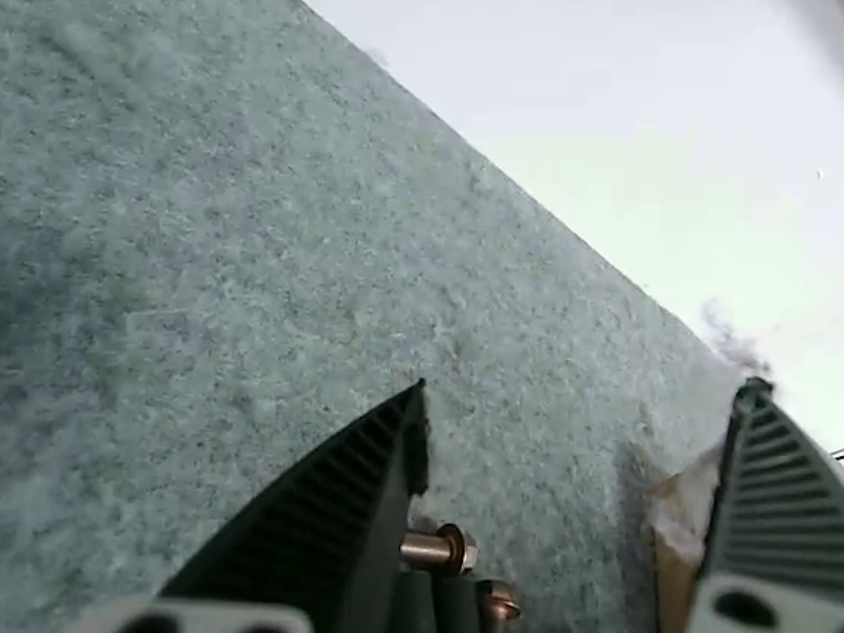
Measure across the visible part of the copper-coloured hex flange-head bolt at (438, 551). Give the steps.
Physical size ≈ 1.8 cm
Endpoints: (434, 569), (446, 524)
Size in pixels = sqrt((446 - 434)^2 + (569 - 524)^2) = 47 px
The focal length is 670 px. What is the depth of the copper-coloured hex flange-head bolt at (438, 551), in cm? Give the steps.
Distance from the camera = focal length * physical size / size in pixels = 670 * 1.8 / 47 = 25.7 cm
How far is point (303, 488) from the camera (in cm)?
10.2
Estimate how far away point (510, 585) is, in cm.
25.6
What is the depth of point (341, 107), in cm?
38.1
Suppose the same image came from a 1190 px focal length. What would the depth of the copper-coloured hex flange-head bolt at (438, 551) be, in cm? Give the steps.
Distance from the camera = focal length * physical size / size in pixels = 1190 * 1.8 / 47 = 45.6 cm
